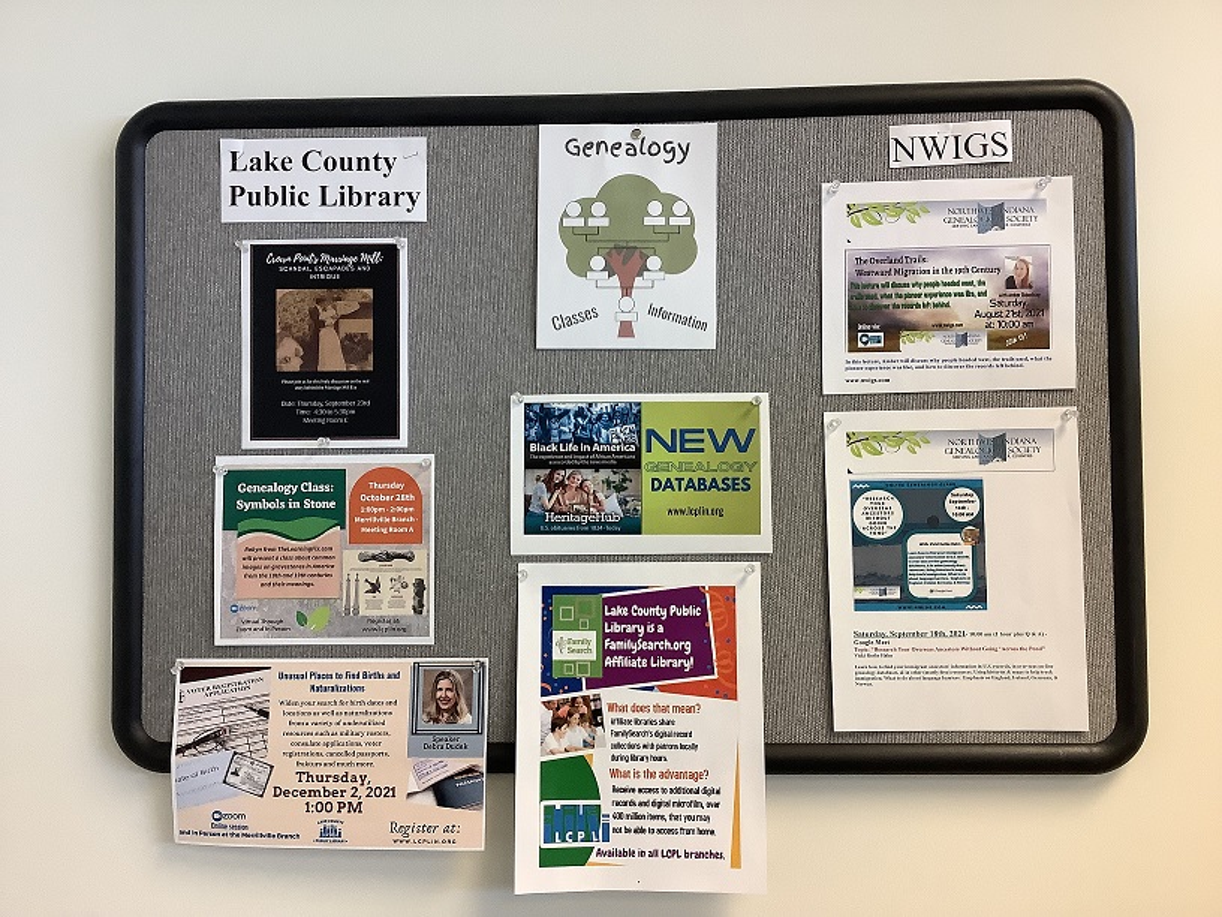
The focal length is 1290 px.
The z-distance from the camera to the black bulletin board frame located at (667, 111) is 114.6 cm.
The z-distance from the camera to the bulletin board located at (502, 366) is 115.1 cm.
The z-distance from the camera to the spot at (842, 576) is 113.6 cm.
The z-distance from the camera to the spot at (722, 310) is 114.5 cm.
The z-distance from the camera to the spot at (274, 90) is 118.2 cm.
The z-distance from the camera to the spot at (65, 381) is 118.4 cm.
